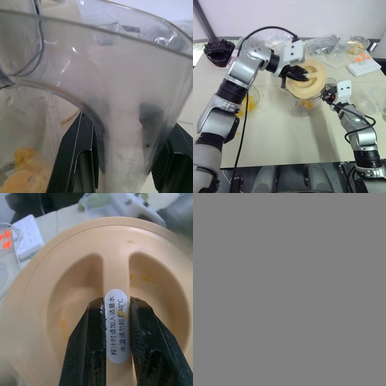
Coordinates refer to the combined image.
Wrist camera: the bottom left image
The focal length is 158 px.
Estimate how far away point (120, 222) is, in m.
0.115
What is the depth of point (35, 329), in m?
0.095
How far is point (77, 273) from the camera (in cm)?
11.3
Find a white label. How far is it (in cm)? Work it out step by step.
Position in the image: (116, 331)
Opposite edges: (115, 288), (118, 363)
Span in the image = sqrt((118 - 115)^2 + (363 - 288)^2) = 75 px
Actual span: about 4.1 cm
Distance = focal length * actual span / span in the image = 158 * 4.1 / 75 = 8.6 cm
